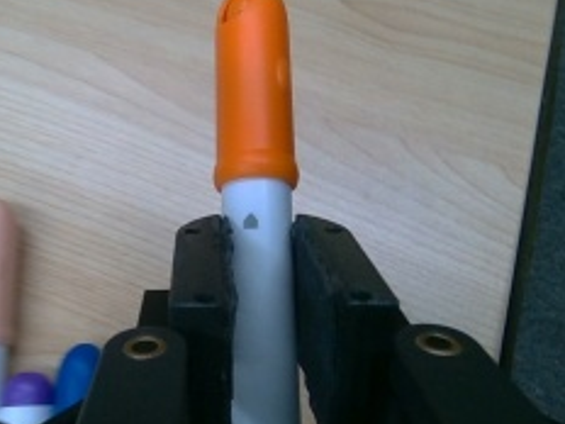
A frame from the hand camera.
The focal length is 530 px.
Given the spot at (20, 164) and the orange-capped marker located at (256, 113), return the one farther from the camera. Format: JSON
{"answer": "spot at (20, 164)"}
Which one is deeper in the image, the spot at (381, 225) or the spot at (276, 381)? Format: JSON
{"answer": "spot at (381, 225)"}
How long would a straight line from the orange-capped marker located at (256, 113) to the spot at (381, 225) be in centimetres? A rough figure will do. Format: JSON
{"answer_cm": 8}
Please report the distance between the lens and the spot at (264, 269). Report lengths in centimetres. A rough figure will do. Format: JSON
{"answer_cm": 10}
Measure the straight-line distance from the spot at (378, 108) to the spot at (264, 269). Report lengths in centimetres. A rough figure will do. Format: JSON
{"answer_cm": 12}
